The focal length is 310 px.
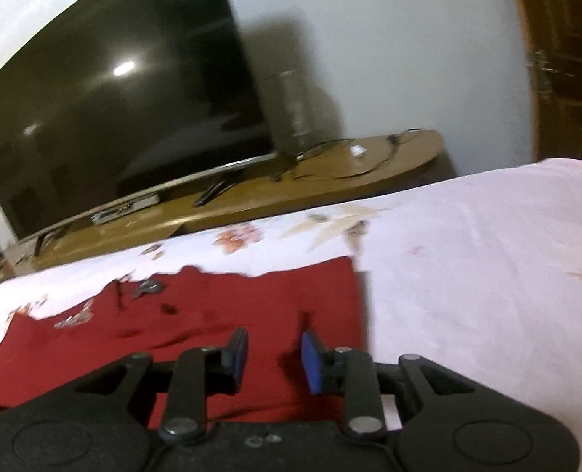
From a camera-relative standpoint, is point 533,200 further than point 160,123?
No

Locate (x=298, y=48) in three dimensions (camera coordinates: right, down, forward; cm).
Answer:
(3.1, -60.6, 87.8)

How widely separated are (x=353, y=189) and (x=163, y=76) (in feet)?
1.862

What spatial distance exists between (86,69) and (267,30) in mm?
566

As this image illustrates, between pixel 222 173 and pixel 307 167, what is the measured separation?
9.36 inches

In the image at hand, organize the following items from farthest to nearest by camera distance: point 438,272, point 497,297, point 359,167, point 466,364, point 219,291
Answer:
point 359,167, point 219,291, point 438,272, point 497,297, point 466,364

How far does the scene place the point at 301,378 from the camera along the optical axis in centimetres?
16.7

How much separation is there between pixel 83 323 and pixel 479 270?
413mm

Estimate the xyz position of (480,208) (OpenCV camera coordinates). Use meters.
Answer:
(0.222, -0.036, 0.318)

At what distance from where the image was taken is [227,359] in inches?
3.73

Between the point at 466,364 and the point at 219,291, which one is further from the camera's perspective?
the point at 219,291

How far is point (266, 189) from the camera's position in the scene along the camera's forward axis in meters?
0.769

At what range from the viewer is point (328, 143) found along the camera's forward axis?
0.997m

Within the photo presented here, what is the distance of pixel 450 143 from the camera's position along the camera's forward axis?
1.002 meters

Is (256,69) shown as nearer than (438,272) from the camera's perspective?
No

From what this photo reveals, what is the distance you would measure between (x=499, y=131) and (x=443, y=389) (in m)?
1.241

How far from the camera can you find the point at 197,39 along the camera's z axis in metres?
0.651

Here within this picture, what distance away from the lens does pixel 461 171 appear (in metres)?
1.051

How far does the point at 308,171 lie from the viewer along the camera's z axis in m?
0.815

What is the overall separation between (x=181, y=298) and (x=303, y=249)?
13.3 centimetres

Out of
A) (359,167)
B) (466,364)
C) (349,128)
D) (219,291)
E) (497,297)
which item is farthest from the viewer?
(349,128)

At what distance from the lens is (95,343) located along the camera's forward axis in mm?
251

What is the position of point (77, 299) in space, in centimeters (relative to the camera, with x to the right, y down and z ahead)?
(-29.0, 8.2, 34.9)
